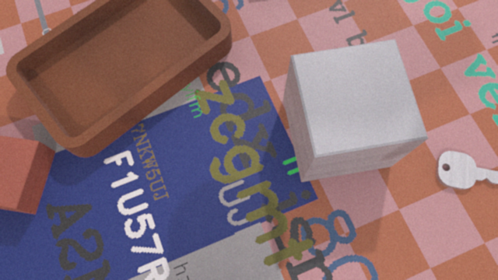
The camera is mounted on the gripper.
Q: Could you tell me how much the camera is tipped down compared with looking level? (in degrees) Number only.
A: 72
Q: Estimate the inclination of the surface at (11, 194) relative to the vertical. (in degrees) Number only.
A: 90
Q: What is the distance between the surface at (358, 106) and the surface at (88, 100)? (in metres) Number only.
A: 0.136
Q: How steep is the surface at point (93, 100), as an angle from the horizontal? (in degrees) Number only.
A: 0
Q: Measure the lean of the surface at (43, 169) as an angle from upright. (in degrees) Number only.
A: 0
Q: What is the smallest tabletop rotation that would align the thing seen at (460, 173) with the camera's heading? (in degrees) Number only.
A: 77
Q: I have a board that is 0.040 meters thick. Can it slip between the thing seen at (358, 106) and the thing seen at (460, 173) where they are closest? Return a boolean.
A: False
